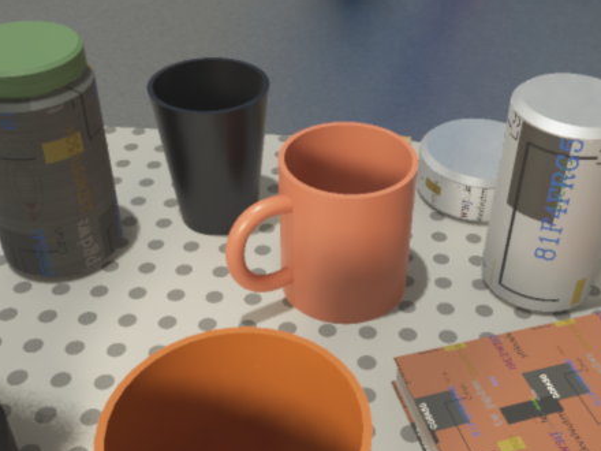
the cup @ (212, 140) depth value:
443 mm.
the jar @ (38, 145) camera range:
406 mm.
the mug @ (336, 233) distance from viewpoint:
393 mm.
